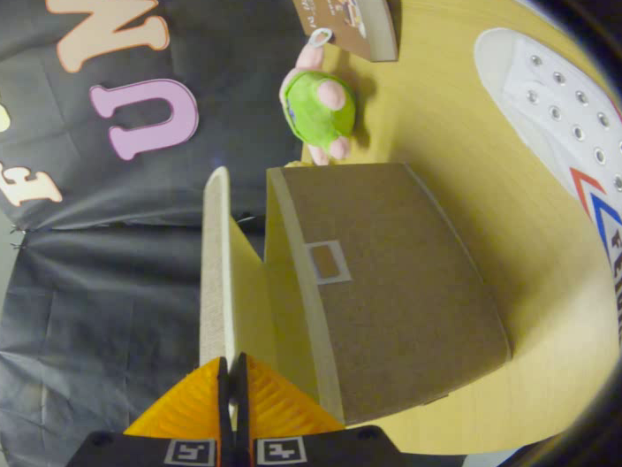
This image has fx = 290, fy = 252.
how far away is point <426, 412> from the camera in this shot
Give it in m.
0.310 meters
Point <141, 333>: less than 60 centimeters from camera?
No
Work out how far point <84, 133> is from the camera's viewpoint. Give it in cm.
68.0 centimeters
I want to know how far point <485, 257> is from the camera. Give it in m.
0.238 meters
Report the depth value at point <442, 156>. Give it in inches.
11.0 inches
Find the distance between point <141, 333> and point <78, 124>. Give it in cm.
85.2 centimeters
